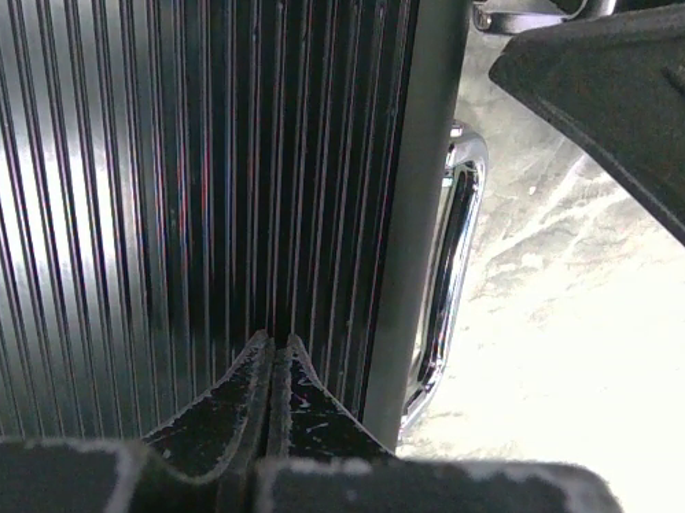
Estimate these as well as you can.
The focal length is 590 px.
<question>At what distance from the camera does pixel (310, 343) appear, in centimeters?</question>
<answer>18.6 cm</answer>
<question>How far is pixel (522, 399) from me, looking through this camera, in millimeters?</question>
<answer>266 mm</answer>
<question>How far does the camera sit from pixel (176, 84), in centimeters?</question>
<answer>14.8 cm</answer>
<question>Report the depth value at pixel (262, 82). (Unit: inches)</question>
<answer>6.0 in</answer>
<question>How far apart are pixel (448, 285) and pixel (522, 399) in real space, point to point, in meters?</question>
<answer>0.079 m</answer>
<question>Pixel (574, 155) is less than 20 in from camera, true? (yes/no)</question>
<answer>yes</answer>
